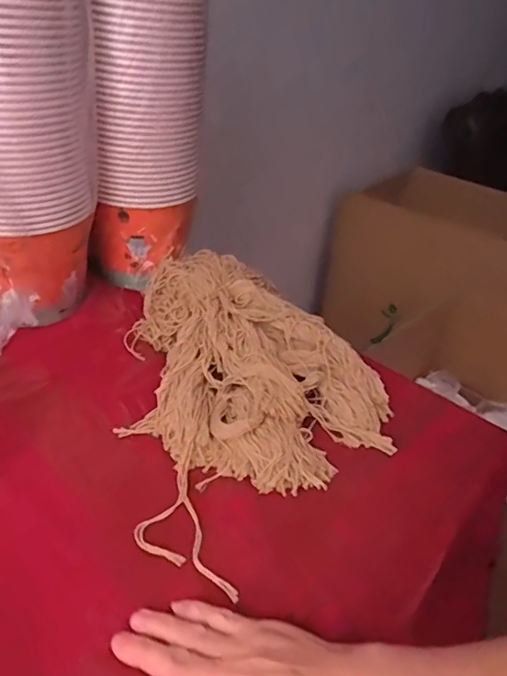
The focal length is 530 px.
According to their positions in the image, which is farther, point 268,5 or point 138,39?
point 268,5

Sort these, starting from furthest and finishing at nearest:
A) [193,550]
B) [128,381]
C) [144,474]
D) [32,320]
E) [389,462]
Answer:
[32,320] → [128,381] → [389,462] → [144,474] → [193,550]

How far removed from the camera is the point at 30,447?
51.2 centimetres

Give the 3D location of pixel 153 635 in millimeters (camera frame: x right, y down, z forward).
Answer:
(-69, 205, 363)

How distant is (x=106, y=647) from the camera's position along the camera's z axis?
0.362 meters

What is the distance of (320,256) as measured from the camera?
1834mm

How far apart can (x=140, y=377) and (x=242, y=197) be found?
138.1 centimetres

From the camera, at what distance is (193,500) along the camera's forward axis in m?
0.473

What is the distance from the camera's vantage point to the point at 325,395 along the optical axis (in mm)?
578

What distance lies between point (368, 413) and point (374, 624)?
21.6 centimetres

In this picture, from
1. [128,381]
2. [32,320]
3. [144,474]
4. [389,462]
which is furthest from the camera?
[32,320]

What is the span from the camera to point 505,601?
2.227ft

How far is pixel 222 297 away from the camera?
0.623 meters

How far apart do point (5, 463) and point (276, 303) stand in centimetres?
32.7

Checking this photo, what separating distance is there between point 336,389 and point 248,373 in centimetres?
10.1

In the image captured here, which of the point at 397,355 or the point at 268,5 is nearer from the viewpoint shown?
the point at 268,5

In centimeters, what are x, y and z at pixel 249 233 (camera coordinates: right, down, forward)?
(-1.5, -37.8, 190.7)

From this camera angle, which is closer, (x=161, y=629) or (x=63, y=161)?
(x=161, y=629)

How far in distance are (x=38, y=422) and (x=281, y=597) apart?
11.71 inches

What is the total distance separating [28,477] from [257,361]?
247 millimetres

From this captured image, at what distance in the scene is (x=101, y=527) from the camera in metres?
0.443

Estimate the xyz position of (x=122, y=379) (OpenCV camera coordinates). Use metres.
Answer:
(-0.149, 0.047, 0.598)

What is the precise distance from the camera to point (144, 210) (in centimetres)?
69.0
